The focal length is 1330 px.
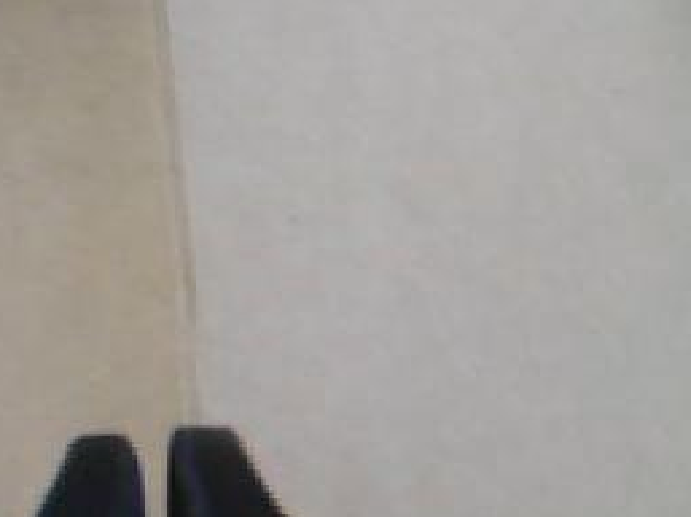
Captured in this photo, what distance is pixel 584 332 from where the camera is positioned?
15.25 inches

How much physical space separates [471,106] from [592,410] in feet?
0.296

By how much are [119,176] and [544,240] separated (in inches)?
4.99

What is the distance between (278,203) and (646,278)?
0.116 meters

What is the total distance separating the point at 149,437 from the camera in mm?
322

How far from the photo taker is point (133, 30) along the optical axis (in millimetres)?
327

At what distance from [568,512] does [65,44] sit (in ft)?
0.612

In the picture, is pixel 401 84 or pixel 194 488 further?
pixel 401 84

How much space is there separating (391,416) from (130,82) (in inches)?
4.36

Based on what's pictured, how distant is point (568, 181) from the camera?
0.390m

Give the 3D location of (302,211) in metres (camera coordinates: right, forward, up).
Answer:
(-0.011, 0.349, 0.012)

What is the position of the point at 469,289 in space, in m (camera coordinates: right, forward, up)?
(0.033, 0.371, -0.008)

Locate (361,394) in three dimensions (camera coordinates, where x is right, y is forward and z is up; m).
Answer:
(0.004, 0.353, -0.035)

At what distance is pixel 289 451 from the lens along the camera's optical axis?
1.120ft

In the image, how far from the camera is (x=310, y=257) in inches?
13.74

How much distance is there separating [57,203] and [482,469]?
138 millimetres

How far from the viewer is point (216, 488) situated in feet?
0.339

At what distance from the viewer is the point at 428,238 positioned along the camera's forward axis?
0.366 metres

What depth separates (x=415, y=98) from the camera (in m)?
0.368
